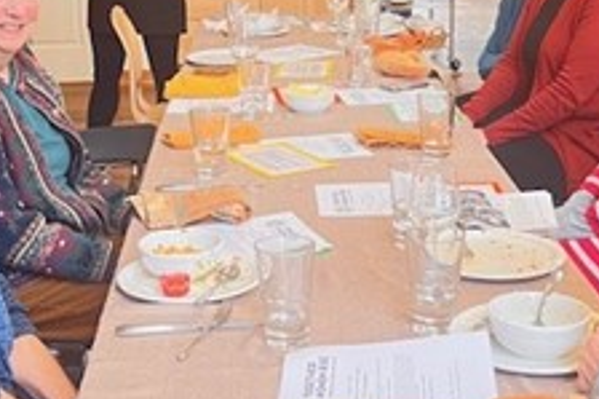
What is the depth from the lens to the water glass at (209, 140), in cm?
237.0
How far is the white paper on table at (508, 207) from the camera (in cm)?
211.7
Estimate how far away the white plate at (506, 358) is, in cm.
148.5
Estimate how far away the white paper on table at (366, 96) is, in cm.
307.4
